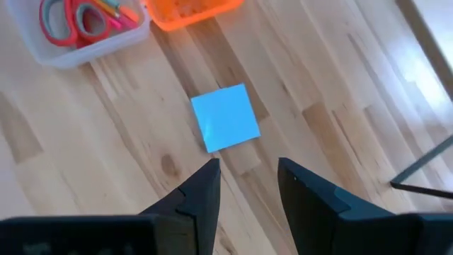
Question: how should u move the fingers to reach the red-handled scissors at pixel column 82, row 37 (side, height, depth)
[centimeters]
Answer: left by 18.7, then up by 6.1, then forward by 19.5

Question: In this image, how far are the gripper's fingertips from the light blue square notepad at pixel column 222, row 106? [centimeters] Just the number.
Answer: 20.6

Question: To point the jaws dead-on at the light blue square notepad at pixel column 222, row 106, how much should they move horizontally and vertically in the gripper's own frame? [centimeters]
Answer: left by 2.1, then down by 2.6

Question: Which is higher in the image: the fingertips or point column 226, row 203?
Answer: the fingertips

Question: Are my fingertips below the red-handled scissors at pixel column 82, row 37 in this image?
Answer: yes

